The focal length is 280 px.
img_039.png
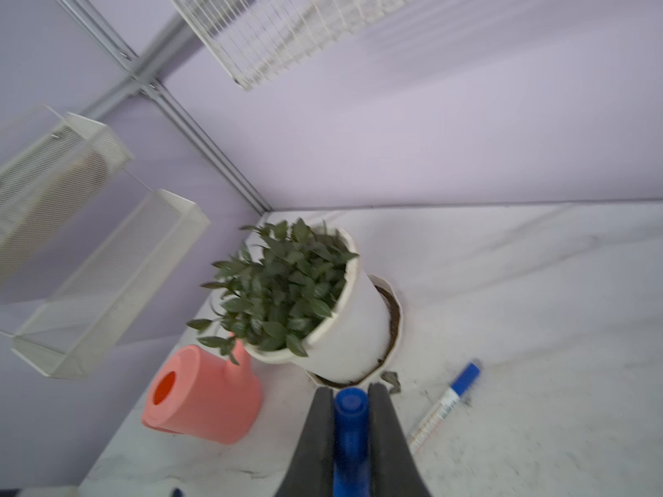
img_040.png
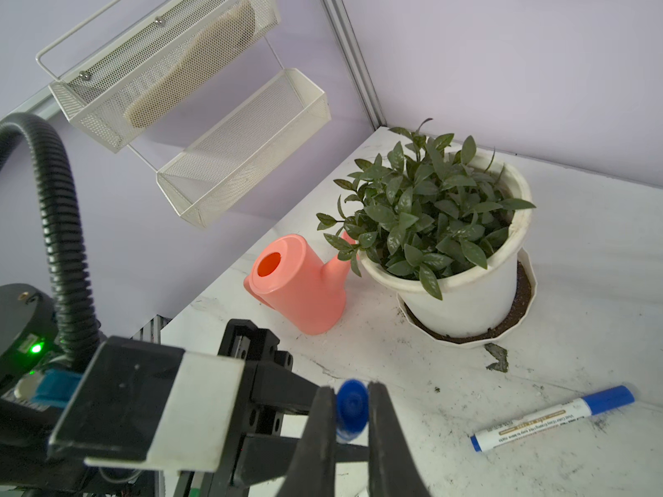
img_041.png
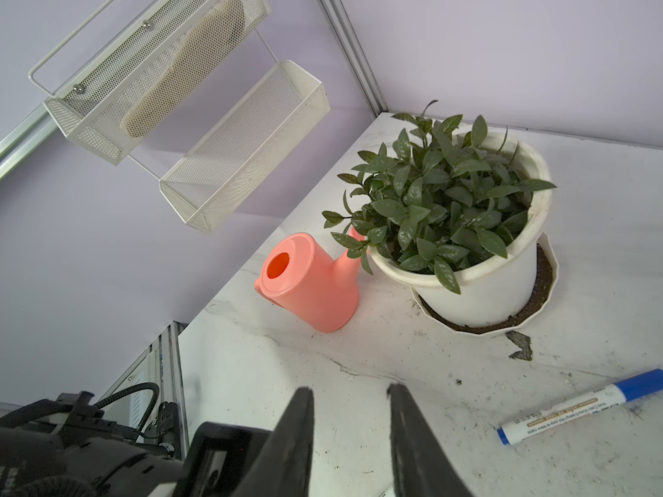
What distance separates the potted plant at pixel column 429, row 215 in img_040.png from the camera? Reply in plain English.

The distance from the camera to the potted plant at pixel column 429, row 215 in img_040.png is 22.0 centimeters.

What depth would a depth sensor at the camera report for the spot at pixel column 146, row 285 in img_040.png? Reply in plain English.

The depth of the spot at pixel column 146, row 285 in img_040.png is 66.1 centimeters.

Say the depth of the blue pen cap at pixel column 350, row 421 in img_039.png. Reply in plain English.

The picture puts the blue pen cap at pixel column 350, row 421 in img_039.png at a depth of 8.1 centimeters.

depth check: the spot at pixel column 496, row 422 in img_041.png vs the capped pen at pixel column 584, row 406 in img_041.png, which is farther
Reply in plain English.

Comparing the spot at pixel column 496, row 422 in img_041.png with the capped pen at pixel column 584, row 406 in img_041.png, the object at greater depth is the spot at pixel column 496, row 422 in img_041.png.

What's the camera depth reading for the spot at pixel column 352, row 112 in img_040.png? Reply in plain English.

Measured from the camera, the spot at pixel column 352, row 112 in img_040.png is 71.4 centimeters away.

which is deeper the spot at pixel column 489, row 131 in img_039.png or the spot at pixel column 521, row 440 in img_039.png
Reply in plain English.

Depth comparison of the spot at pixel column 489, row 131 in img_039.png and the spot at pixel column 521, row 440 in img_039.png: the farther is the spot at pixel column 489, row 131 in img_039.png.

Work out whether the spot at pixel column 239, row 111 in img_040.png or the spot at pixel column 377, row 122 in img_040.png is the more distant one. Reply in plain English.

Between the spot at pixel column 239, row 111 in img_040.png and the spot at pixel column 377, row 122 in img_040.png, the one lying at greater depth is the spot at pixel column 377, row 122 in img_040.png.

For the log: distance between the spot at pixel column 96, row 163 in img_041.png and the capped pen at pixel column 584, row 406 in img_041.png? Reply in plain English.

Between the spot at pixel column 96, row 163 in img_041.png and the capped pen at pixel column 584, row 406 in img_041.png, the distance is 73.7 centimeters.

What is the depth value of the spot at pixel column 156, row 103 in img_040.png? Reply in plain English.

The spot at pixel column 156, row 103 in img_040.png sits 41.8 centimeters from the camera.

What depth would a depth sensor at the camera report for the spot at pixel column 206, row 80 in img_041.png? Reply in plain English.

Along the camera's viewing axis, the spot at pixel column 206, row 80 in img_041.png is 52.8 centimeters out.

